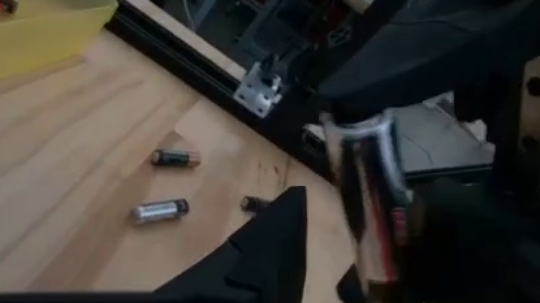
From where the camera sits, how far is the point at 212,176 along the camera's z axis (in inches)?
17.10

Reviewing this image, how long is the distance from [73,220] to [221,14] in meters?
3.32

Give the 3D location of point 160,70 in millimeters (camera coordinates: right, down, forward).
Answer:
(-134, -101, 538)

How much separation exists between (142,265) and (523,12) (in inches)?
11.11

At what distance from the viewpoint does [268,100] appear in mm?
609

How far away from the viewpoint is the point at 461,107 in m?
0.16

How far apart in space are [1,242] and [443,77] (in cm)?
26.6

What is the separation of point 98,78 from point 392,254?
1.368 feet

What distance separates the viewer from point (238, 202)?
0.43 meters

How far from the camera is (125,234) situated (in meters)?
0.32

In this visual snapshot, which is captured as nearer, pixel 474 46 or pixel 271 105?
pixel 474 46

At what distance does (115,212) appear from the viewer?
325 millimetres

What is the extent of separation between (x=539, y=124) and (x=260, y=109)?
462 mm

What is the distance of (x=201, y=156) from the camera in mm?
447

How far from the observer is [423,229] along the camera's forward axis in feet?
0.29

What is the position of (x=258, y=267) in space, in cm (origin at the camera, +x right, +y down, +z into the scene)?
(-0.2, 1.8, 6.6)

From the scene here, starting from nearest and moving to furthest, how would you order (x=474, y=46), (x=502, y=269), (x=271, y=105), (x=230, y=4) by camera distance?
(x=502, y=269) → (x=474, y=46) → (x=271, y=105) → (x=230, y=4)

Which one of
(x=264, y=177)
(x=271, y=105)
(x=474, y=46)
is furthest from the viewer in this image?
(x=271, y=105)

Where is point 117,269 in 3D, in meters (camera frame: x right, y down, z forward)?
(-0.097, 0.076, 0.290)

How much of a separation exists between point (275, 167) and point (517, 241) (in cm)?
45.8

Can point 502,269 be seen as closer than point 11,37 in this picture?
Yes

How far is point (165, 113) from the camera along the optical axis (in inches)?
18.43

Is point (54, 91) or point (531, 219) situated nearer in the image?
point (531, 219)
